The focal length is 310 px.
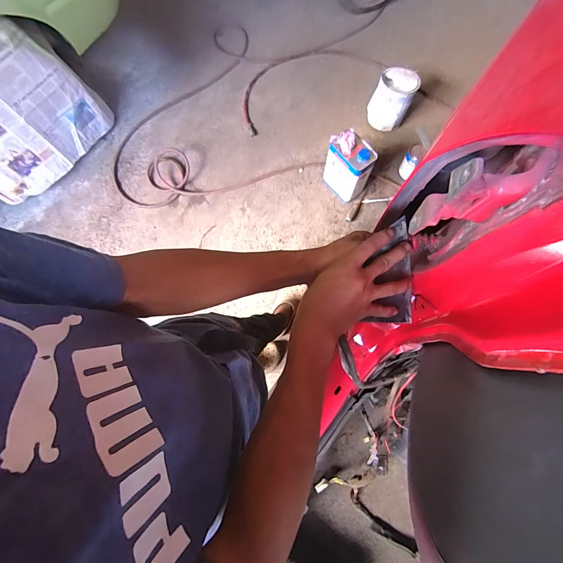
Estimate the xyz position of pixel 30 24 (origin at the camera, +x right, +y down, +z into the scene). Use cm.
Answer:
(-98.6, -100.7, 121.8)

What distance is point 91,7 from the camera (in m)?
1.187

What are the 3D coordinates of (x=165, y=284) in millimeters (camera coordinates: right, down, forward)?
(-127, 3, 339)

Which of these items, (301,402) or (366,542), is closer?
(301,402)

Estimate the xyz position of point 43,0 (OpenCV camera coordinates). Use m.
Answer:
(-0.790, -0.933, 1.030)

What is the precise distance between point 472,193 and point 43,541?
0.338 meters

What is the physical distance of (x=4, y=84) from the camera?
114.2cm

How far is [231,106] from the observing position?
5.340 ft

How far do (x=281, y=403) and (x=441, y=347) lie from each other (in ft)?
0.807

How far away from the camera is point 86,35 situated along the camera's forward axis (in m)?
1.226

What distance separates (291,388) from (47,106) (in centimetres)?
163.4

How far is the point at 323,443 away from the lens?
23.40 inches

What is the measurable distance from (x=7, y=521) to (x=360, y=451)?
70.4 cm

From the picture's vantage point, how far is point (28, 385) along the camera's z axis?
176 millimetres

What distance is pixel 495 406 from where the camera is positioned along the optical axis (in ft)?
0.828

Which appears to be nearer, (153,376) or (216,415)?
(153,376)

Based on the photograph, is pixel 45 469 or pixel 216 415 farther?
pixel 216 415

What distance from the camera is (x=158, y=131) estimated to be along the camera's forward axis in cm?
158.8

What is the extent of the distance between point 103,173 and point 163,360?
5.237 ft

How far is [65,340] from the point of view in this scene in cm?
21.4

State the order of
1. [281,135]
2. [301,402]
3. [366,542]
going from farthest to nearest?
[281,135] > [366,542] > [301,402]

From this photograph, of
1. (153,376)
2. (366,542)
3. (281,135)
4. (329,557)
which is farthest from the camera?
(281,135)

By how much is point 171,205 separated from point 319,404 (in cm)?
138.6
